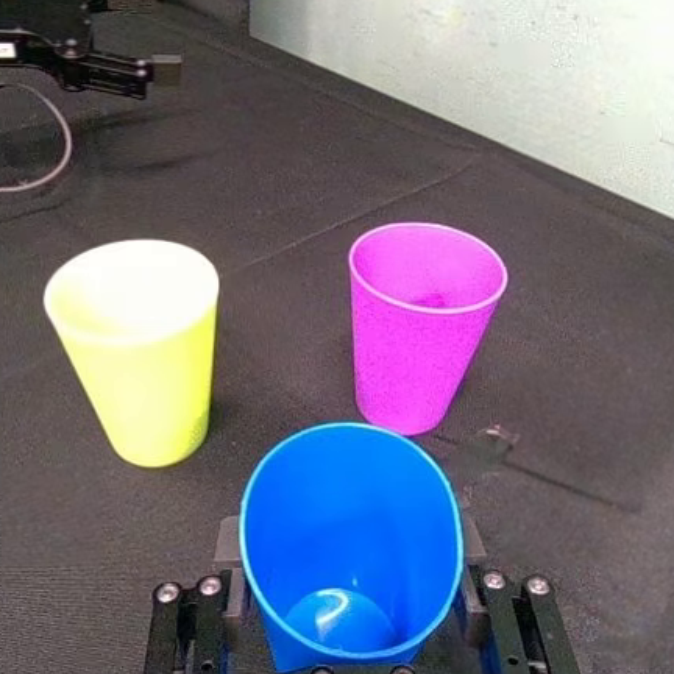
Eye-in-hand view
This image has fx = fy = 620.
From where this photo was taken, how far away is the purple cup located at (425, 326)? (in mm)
About 234 mm
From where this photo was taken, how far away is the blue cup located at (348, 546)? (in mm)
About 196 mm
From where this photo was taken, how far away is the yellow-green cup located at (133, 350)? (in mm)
About 208 mm
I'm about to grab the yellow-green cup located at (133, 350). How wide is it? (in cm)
About 5.6 cm
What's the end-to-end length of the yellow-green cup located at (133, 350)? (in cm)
About 9.4 cm
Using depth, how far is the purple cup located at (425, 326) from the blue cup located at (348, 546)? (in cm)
About 8.7 cm
